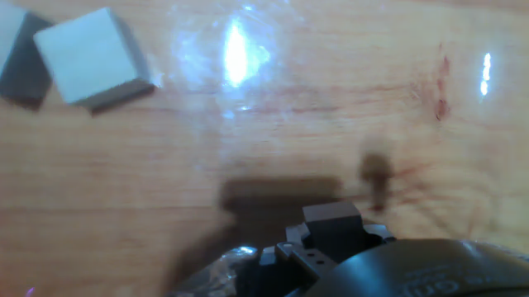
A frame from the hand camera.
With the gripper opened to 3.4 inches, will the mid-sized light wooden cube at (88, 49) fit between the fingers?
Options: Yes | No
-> Yes
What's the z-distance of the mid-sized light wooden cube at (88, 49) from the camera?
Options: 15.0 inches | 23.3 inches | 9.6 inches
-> 9.6 inches
